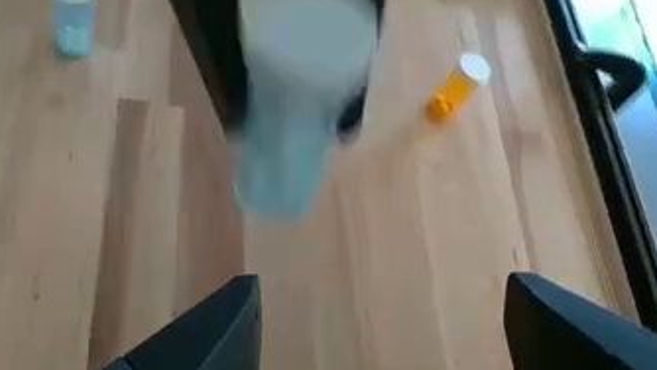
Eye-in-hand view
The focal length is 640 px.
Does the camera see point (42, 227) from a shorter distance than point (419, 209)? Yes or no?
Answer: Yes
Camera-to-point (536, 166) range? Reply in plain English.
Answer: About 542 millimetres.
Camera-to-point (6, 339) range? Reply in plain English.
Answer: I'd estimate 336 millimetres.
How far from the camera would you say point (593, 65) is? Reply in plain English.
Answer: Around 608 millimetres.
